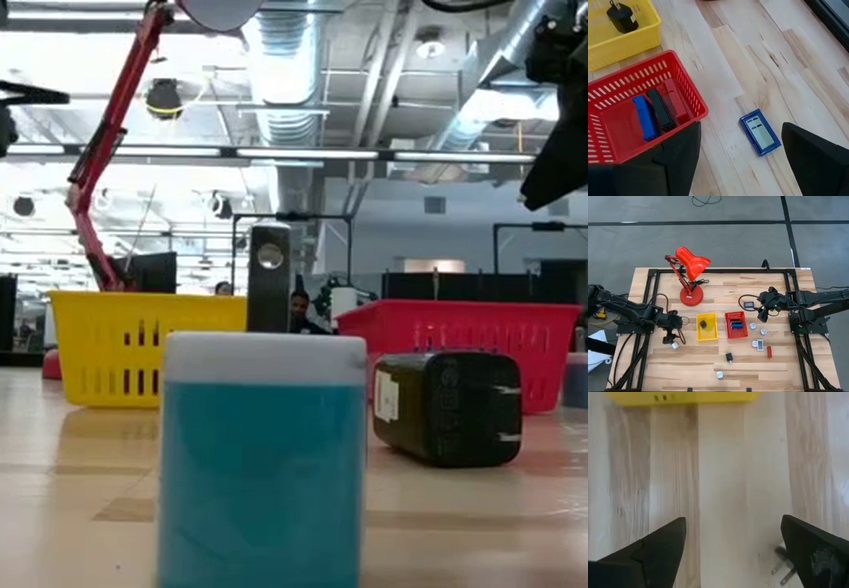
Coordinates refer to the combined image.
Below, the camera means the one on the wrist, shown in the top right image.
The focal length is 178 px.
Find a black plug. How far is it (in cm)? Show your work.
Position in the image: (620, 16)
Opposite edges: (612, 21), (631, 10)
Apparent span = √((631 − 612)² + (21 − 10)²) = 22 px
Real span ≈ 3.9 cm
Distance from the camera = focal length × real span / apparent span = 178 × 3.9 / 22 = 31.6 cm
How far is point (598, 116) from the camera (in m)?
0.258
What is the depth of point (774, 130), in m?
0.274
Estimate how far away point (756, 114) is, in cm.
26.8
